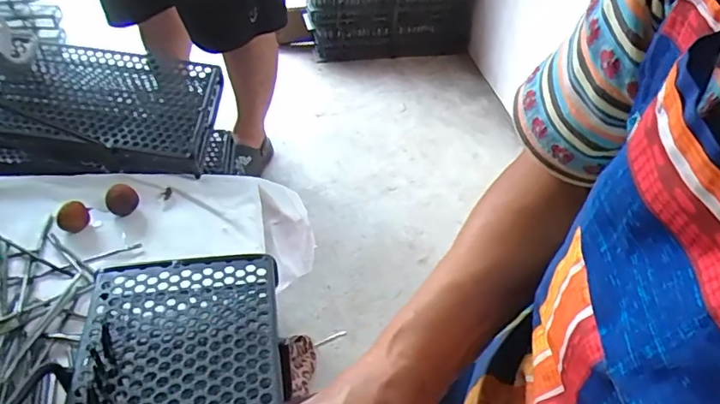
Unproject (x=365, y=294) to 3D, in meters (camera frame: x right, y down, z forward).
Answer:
(0.013, 0.221, 1.290)

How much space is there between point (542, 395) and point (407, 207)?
1296 mm

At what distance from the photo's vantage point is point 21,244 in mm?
579

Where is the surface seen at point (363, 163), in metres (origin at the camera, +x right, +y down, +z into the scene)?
(0.012, -0.121, 1.708)

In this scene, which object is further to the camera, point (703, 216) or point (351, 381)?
point (351, 381)

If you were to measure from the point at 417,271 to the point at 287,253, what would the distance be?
61.1 cm

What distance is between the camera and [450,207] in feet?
5.056

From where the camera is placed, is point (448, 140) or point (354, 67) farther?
point (354, 67)

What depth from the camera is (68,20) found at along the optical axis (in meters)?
2.261

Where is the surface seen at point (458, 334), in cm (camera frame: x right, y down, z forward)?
(5.6, 7.6, 30.7)

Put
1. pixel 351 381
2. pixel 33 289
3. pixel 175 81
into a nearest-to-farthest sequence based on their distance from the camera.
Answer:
1. pixel 351 381
2. pixel 33 289
3. pixel 175 81

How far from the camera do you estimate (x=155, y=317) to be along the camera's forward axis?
44.8 centimetres

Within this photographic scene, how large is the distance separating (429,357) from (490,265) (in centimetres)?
7.3

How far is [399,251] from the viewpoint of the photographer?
4.636ft

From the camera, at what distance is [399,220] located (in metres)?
1.504

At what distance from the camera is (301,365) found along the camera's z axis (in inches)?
42.86

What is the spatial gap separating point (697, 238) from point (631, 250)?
27 mm

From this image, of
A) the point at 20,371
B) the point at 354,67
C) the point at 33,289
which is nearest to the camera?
the point at 20,371

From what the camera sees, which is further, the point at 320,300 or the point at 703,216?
the point at 320,300

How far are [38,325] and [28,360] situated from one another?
0.128ft

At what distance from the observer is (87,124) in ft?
2.236

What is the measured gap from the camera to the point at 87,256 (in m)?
0.580

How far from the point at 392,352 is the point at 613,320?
0.466 feet
